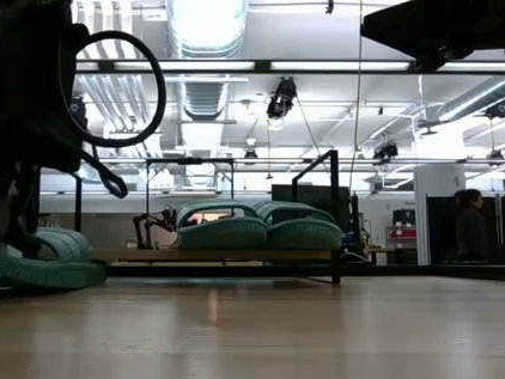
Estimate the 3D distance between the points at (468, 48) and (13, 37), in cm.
39.4
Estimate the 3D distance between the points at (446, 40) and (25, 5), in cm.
34.1
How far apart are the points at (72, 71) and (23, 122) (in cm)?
7.6
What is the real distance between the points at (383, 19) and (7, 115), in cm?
34.8
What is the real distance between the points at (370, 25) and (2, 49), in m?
0.334
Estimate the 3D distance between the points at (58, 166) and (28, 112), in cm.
5.0
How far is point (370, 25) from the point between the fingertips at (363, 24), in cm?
1.6
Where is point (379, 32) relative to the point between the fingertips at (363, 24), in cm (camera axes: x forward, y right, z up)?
-1.1, 1.2, -1.4
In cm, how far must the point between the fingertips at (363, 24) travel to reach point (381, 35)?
2.3
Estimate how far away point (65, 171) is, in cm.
31.6
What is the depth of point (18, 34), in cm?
21.1
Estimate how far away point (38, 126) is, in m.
0.303
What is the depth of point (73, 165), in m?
0.315
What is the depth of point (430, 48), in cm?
39.2
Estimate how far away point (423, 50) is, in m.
0.393
